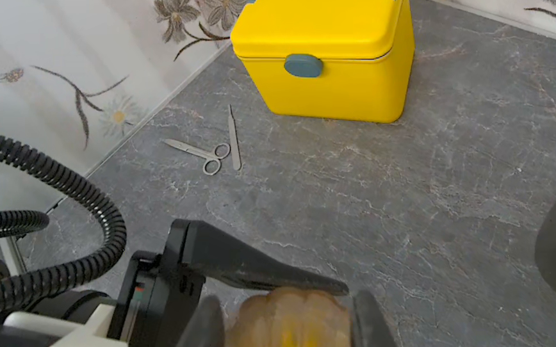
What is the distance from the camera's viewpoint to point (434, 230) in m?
0.502

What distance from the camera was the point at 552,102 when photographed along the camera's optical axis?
20.52 inches

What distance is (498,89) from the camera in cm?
55.3

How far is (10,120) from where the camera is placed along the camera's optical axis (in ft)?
2.228

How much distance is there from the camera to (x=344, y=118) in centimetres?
60.6

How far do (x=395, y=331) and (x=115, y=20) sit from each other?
587 mm

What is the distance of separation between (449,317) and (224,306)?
0.221m

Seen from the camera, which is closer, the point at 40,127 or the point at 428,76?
the point at 428,76

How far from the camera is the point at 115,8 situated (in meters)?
0.681

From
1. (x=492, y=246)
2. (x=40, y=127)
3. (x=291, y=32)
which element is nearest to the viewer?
(x=492, y=246)

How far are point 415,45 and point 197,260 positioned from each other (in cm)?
53.6

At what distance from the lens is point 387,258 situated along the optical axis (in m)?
0.505

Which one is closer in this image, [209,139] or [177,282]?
[177,282]

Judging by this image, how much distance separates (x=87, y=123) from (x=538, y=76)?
0.704 metres

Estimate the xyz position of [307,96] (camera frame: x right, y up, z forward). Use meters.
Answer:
(0.041, 0.103, 0.588)

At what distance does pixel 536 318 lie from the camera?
1.426ft

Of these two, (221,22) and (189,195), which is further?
(221,22)

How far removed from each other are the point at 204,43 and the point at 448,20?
0.450m

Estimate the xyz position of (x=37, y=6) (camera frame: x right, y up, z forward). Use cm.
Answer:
(-35.6, 23.2, 61.0)

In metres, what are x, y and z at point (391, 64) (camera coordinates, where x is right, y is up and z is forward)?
(0.137, 0.123, 0.504)

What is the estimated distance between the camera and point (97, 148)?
802mm

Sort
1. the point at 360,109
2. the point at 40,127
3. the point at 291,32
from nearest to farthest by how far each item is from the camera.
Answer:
the point at 291,32 < the point at 360,109 < the point at 40,127

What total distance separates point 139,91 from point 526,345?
2.190ft
